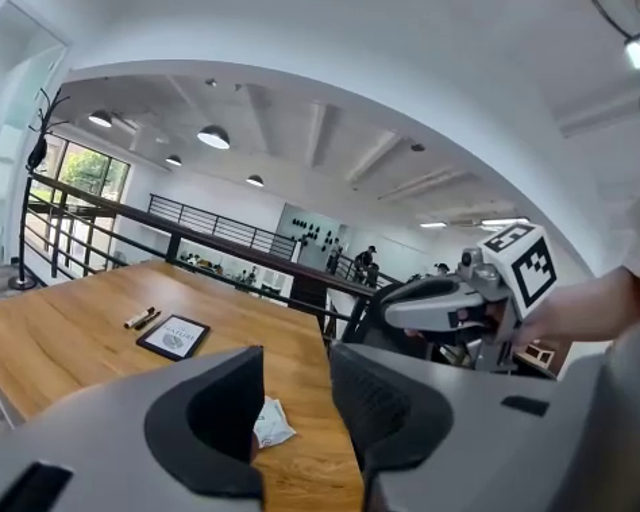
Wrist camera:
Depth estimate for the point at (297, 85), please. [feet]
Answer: 3.7
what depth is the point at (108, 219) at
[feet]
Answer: 14.9
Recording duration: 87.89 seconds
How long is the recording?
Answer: The recording is 87.89 seconds long.
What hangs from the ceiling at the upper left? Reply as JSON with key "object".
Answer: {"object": "lamps"}
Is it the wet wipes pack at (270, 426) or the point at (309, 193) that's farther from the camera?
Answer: point at (309, 193)
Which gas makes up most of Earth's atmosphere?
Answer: Nitrogen
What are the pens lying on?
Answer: The wooden table
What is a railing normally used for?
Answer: Stopping people from falling
